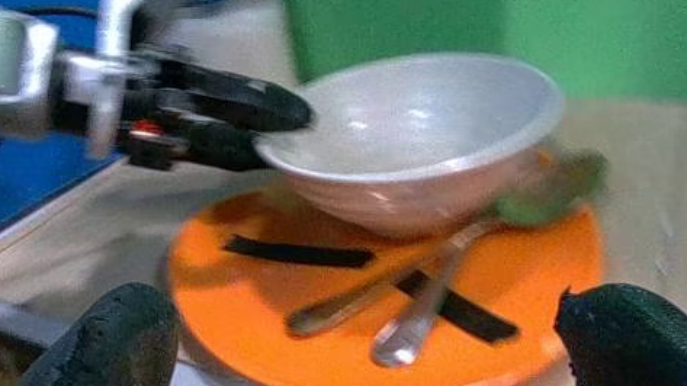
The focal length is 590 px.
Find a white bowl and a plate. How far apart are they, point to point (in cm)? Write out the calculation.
White bowl: pixel (414, 140), depth ≈ 36.7 cm
Plate: pixel (234, 299), depth ≈ 31.0 cm
Offset in the image plane ≈ 13.9 cm
Depth offset = 36.7 − 31.0 = 5.7 cm
Distance = √(offset in the image plane² + depth offset²) = √(13.9² + 5.7²) = 15.0 cm
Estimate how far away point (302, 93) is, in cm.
36.6
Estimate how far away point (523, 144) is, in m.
0.258
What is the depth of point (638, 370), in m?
0.077
